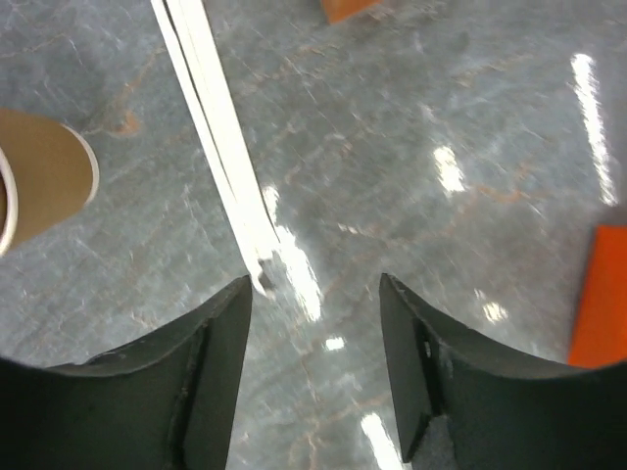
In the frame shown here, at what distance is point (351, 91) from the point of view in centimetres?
24.0

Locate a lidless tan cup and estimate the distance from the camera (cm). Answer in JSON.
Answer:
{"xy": [44, 181], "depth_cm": 19.1}

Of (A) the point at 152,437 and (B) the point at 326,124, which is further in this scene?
(B) the point at 326,124

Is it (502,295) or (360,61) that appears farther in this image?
(502,295)

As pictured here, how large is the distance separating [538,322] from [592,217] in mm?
83

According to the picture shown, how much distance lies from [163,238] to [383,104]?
6.81 inches

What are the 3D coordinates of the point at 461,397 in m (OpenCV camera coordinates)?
(0.024, 0.027, 0.065)

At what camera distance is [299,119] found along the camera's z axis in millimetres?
245

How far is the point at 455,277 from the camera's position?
272mm

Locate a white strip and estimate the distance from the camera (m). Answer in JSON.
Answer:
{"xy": [220, 147], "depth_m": 0.247}

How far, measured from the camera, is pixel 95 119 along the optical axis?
0.245 metres

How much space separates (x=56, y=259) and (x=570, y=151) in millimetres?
360

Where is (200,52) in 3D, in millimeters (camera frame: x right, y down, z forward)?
(-73, -112, 233)

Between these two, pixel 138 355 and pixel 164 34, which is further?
pixel 164 34

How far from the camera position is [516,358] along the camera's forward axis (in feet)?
0.234

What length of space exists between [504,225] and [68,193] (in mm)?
274

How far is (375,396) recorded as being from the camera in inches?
11.73

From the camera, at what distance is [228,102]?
0.790 feet

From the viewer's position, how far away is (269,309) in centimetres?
27.9
